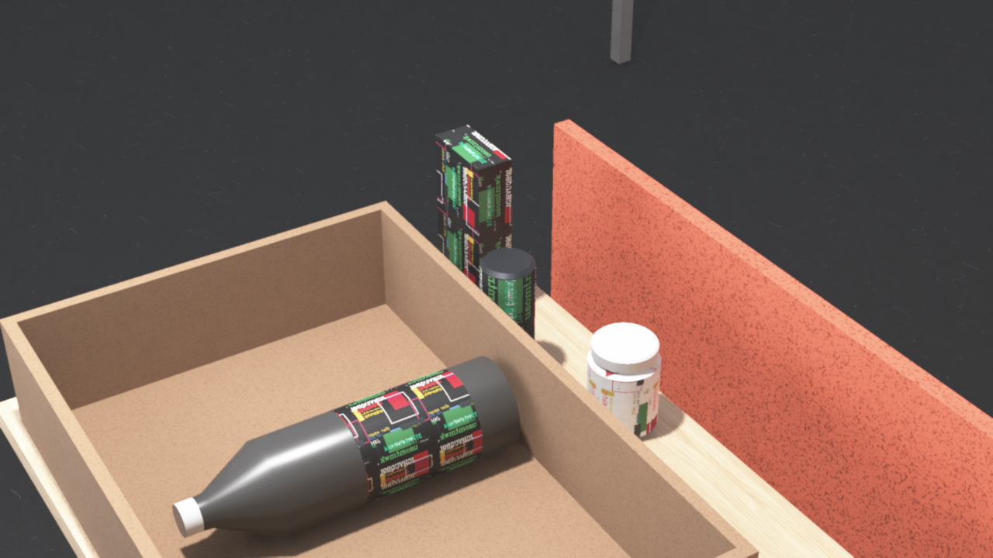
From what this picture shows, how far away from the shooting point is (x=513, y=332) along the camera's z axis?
1444 mm

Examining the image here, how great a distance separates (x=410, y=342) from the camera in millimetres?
1628

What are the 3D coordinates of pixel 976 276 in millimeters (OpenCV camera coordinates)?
(873, -5, 2909)

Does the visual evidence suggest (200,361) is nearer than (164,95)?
Yes

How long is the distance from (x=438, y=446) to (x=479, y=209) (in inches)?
10.84

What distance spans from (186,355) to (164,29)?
2.35m

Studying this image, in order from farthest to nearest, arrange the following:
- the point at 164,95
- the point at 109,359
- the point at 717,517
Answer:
1. the point at 164,95
2. the point at 109,359
3. the point at 717,517

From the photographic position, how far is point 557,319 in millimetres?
1666

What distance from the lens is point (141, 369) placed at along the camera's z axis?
1.56 meters

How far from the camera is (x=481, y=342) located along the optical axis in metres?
1.50

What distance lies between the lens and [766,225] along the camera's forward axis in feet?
10.03

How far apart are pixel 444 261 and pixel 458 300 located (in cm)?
4.4

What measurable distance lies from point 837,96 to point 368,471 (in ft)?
7.72

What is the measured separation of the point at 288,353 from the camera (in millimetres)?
1613

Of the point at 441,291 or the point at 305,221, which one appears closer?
the point at 441,291

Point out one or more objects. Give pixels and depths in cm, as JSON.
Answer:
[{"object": "box", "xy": [472, 198], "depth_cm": 157.9}, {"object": "jar", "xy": [626, 374], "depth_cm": 145.7}]

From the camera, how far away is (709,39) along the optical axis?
3731 millimetres

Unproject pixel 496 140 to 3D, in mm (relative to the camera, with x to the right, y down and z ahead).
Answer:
(-1, -289, 3334)
